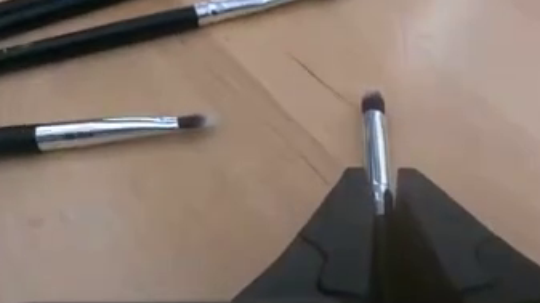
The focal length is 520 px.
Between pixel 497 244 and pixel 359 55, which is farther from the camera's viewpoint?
pixel 359 55

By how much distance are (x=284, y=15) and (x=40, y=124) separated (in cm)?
7.2

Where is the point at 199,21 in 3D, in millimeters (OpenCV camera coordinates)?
(-20, -37, 150)

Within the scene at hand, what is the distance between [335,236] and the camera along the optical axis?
0.075 metres

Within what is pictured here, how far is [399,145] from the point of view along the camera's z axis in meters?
0.121

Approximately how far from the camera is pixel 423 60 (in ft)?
0.461

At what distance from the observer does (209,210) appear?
0.365 feet

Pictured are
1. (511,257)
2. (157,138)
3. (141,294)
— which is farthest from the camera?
(157,138)

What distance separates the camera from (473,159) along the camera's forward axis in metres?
0.117

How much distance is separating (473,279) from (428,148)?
0.062 meters

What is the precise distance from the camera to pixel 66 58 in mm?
142

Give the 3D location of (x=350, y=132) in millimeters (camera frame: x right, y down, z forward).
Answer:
(20, -5, 124)

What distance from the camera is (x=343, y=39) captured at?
0.147m

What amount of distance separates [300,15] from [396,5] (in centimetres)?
3.1

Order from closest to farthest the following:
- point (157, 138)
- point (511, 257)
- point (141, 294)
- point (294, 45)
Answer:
point (511, 257)
point (141, 294)
point (157, 138)
point (294, 45)

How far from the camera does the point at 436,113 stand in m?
0.127

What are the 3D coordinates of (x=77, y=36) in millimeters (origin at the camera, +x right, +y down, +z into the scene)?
(-50, -31, 141)

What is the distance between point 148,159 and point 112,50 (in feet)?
0.134

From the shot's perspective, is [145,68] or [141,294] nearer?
[141,294]

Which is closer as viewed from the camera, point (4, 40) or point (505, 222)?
point (505, 222)

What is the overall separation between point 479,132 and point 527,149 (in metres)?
0.012

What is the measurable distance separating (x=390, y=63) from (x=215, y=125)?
51 mm

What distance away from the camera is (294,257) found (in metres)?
0.070
